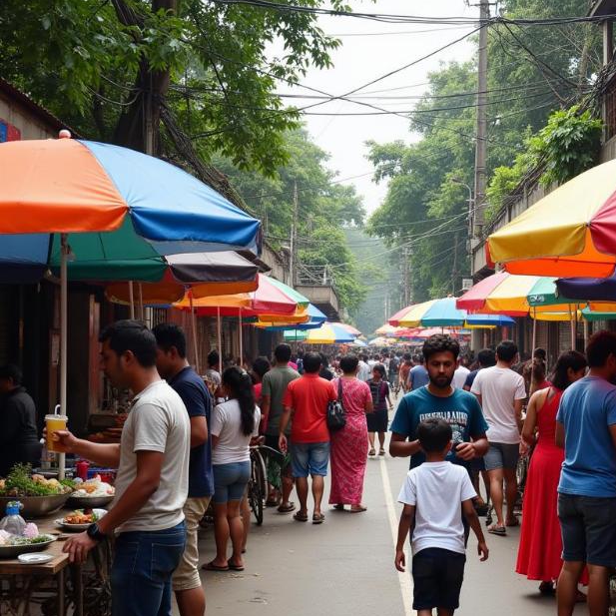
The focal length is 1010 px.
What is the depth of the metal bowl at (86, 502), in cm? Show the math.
Opposite edges: (66, 502), (111, 501)
Actual size ≈ 27.2 cm
Size in the image = sqrt((111 - 66)^2 + (502 - 501)^2) = 45 px
Distance = focal length * actual size / size in the image = 1010 * 27.2 / 45 = 610.5 cm
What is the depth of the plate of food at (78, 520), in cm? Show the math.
Opposite edges: (58, 528), (106, 510)
Actual size ≈ 28.4 cm
Size in the image = sqrt((106 - 58)^2 + (528 - 510)^2) = 51 px
Distance = focal length * actual size / size in the image = 1010 * 28.4 / 51 = 562.4 cm
